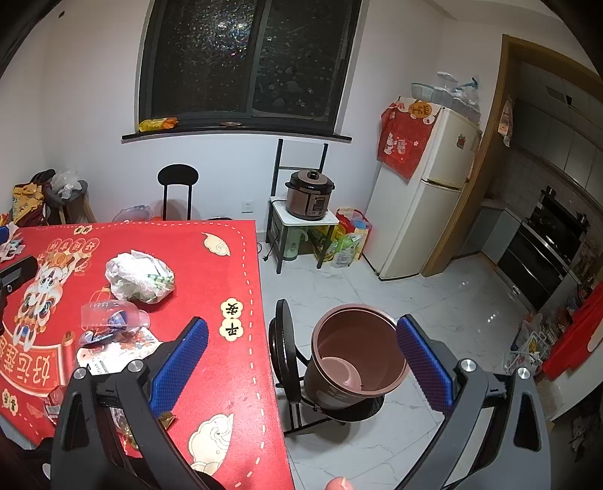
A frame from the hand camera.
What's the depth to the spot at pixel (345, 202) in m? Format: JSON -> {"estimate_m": 1.94}
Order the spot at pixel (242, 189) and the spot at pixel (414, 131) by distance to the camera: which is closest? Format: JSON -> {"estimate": "spot at pixel (414, 131)"}
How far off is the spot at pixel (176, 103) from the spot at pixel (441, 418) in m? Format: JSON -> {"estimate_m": 2.51}
